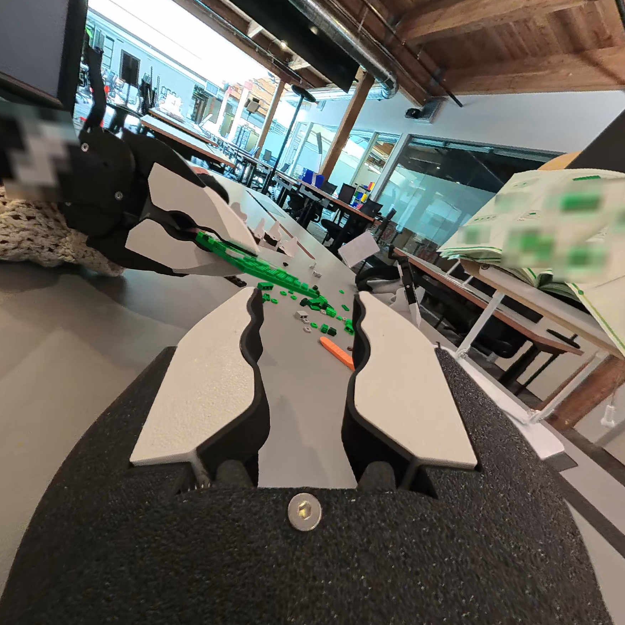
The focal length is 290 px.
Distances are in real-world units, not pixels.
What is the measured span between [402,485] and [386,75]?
224.10 inches

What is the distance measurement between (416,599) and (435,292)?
6.944 ft

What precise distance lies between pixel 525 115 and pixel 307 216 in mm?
3127

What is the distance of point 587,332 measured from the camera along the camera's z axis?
343mm

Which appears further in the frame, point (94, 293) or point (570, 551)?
point (94, 293)

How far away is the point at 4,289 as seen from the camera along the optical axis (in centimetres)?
20.1

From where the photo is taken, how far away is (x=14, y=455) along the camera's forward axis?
126mm

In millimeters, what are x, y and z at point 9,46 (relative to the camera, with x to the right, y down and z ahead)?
(-504, -442, 469)

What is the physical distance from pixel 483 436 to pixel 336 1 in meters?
5.42

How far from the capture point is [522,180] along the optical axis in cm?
48.4

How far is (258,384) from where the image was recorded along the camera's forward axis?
7.7 cm

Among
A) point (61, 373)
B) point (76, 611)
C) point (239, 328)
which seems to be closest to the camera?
point (76, 611)

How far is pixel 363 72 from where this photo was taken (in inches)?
193.91

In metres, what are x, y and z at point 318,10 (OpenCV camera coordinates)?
(0.056, -3.800, 3.647)

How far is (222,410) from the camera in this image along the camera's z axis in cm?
7.0

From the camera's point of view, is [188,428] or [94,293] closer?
[188,428]

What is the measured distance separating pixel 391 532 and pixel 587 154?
0.61m

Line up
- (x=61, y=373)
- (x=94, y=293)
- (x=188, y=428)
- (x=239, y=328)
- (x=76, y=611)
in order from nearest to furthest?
(x=76, y=611) < (x=188, y=428) < (x=239, y=328) < (x=61, y=373) < (x=94, y=293)

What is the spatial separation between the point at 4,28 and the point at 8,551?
761mm

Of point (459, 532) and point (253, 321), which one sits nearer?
point (459, 532)

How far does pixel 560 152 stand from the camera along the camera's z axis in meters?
3.46

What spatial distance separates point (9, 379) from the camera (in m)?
0.15

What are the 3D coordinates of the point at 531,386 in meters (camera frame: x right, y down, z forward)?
(2.468, 0.840, 3.292)
